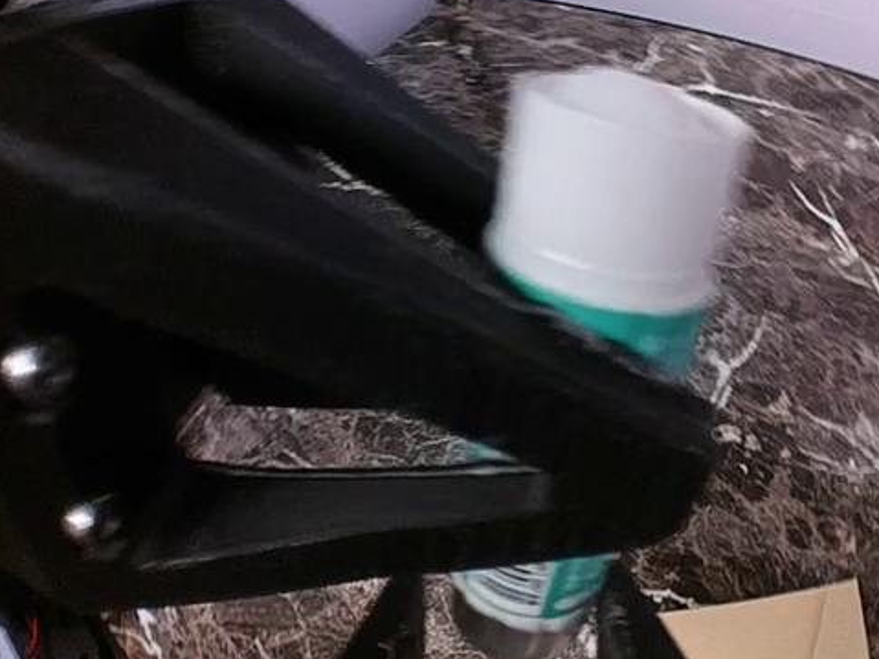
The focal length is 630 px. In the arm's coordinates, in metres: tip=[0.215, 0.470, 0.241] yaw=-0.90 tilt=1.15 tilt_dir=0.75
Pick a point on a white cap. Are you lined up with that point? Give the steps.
White cap: at (621, 166)
Spot straight below the gripper: (509, 586)
Offset right in the picture ~ 0.022 m
Offset up in the picture ~ 0.018 m
Picture right, in the arm's axes = (cos(yaw), sin(yaw)) = (cos(-0.90), sin(-0.90)) = (0.622, -0.783)
Picture up, in the arm's axes = (-sin(yaw), cos(yaw)) = (0.783, 0.622)
Move = offset right * picture right + offset up * picture up = 0.022 * (0.622, -0.783) + 0.018 * (0.783, 0.622) = (0.028, -0.006) m
Target = tip + move = (0.215, 0.470) + (0.028, -0.006) = (0.243, 0.464) m
Distance to move = sqrt(0.028**2 + (-0.006)**2) = 0.029 m
Lined up (within 0.02 m)? 0.029 >= 0.02, so no
